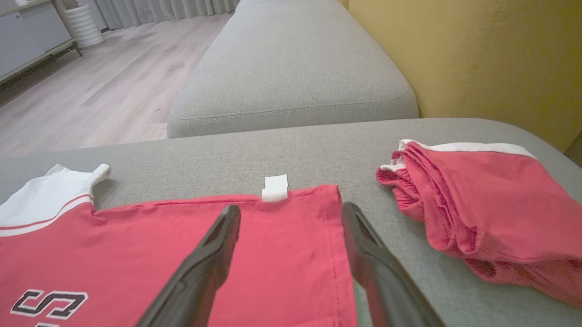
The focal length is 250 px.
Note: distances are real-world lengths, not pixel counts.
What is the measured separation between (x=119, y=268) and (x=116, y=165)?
0.612ft

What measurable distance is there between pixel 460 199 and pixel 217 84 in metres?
0.531

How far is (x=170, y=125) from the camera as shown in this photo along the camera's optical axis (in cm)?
54.2

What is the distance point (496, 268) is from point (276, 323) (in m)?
0.159

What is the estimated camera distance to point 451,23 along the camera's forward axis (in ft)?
1.485

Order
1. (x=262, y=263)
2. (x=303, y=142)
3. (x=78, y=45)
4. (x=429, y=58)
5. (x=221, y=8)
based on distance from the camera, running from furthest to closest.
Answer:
(x=221, y=8), (x=78, y=45), (x=429, y=58), (x=303, y=142), (x=262, y=263)

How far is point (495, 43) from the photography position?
1.302 ft

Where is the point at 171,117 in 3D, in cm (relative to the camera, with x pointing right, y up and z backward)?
(-26.1, 10.0, -55.1)

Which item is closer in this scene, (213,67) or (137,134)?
(213,67)

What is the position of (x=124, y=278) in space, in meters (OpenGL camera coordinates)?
(-0.142, -0.097, -0.198)

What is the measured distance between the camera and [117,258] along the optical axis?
0.213 m

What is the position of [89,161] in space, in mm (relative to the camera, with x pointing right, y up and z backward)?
(-298, 4, -360)

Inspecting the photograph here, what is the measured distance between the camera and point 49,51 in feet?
6.864

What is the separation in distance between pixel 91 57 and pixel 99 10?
1416mm

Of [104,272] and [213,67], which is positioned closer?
[104,272]

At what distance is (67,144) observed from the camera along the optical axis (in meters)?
1.156

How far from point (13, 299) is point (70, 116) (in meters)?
1.634

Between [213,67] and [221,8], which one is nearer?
[213,67]

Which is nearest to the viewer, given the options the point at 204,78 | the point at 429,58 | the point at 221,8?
the point at 429,58

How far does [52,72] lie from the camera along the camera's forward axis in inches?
84.21

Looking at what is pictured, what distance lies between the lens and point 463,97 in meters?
0.462

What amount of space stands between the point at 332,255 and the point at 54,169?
394 mm

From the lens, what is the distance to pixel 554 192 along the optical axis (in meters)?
0.201
